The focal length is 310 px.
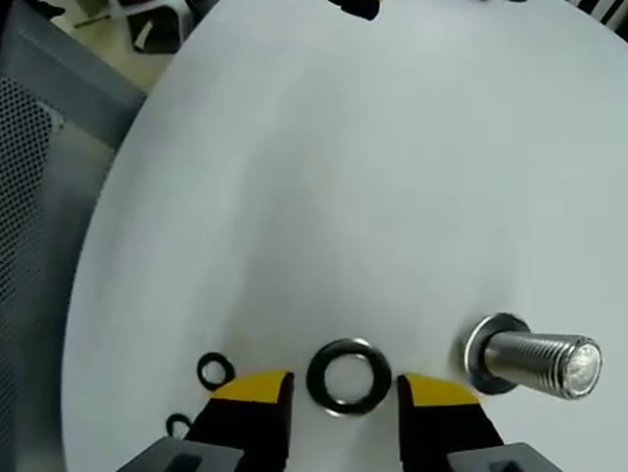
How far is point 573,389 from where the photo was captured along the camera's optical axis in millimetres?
52

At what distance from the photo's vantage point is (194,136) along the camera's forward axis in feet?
0.512

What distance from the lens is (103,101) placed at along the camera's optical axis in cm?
15.2

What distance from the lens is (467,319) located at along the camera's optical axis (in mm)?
120

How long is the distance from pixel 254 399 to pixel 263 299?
0.053 metres

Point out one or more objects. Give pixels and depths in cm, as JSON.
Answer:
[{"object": "seated washer", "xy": [477, 352], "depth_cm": 10.2}, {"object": "large washer", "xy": [347, 377], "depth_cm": 11.9}, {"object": "large bolt", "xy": [531, 361], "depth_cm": 7.0}]

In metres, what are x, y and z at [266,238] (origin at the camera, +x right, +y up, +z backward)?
(-0.021, -0.001, -0.137)

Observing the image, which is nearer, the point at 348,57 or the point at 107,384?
the point at 107,384

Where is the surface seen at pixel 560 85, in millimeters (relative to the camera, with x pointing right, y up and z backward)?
(176, 112, -148)

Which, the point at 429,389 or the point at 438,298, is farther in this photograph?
the point at 438,298

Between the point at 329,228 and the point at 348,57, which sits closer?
the point at 329,228

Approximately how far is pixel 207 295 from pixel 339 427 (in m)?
0.084

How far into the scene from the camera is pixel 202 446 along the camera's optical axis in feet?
0.188

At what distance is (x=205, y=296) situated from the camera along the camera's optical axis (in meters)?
0.134

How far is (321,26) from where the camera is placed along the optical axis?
0.171 metres

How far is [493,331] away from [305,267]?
0.084 meters

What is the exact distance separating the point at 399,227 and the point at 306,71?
0.105 meters

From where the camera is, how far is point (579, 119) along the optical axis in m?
0.141
